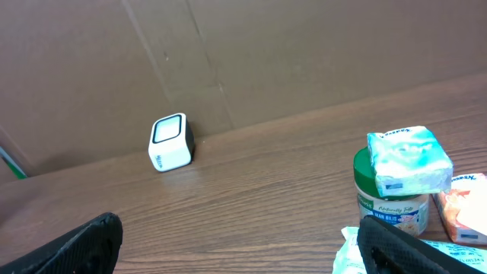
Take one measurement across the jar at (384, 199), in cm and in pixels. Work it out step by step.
Actual size ≈ 8.6 cm
Edge pixels: (353, 175), (425, 230)
Apparent size = sqrt((425 - 353)^2 + (230 - 175)^2) = 91 px
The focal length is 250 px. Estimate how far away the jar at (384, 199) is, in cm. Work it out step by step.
Distance from the camera = focal length * actual size / apparent size = 250 * 8.6 / 91 = 23.6 cm
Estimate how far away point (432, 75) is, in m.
0.526
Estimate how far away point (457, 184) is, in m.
0.262
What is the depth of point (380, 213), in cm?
22.8
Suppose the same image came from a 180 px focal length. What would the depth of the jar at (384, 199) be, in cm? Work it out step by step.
Distance from the camera = focal length * actual size / apparent size = 180 * 8.6 / 91 = 17.0 cm
